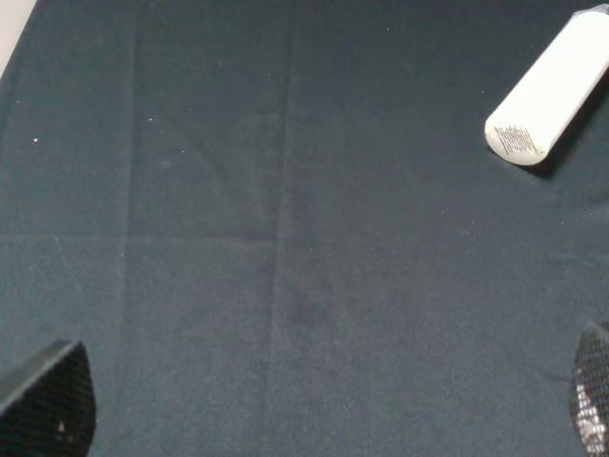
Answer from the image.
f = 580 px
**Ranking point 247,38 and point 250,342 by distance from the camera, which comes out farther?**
That would be point 247,38.

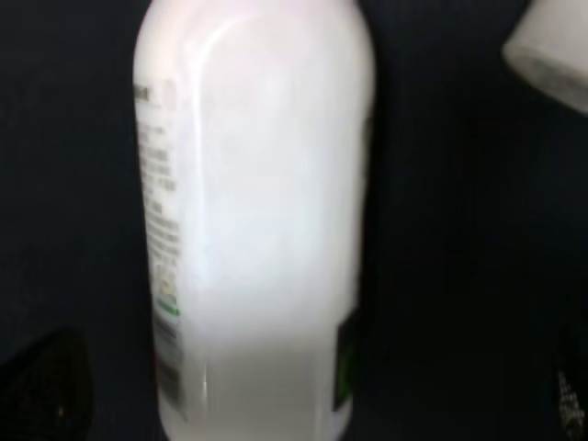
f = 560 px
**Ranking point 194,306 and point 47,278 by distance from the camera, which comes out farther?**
That would be point 47,278.

